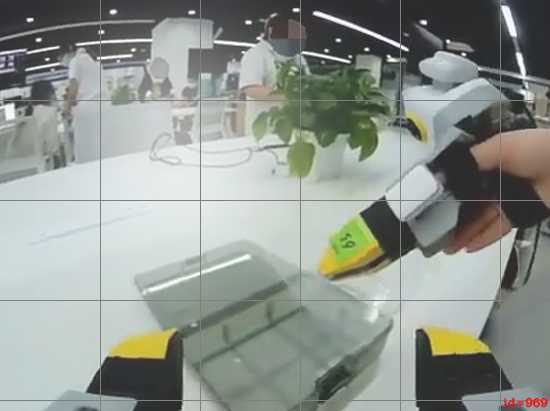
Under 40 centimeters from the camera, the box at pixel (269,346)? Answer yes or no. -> Yes
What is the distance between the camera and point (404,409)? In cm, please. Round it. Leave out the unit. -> 18
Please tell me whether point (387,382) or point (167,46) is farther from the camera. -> point (167,46)
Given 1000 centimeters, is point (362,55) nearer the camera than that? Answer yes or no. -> Yes
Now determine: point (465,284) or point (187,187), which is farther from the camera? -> point (187,187)
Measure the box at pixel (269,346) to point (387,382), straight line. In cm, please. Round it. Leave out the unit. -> 12
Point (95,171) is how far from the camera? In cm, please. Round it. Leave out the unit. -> 80
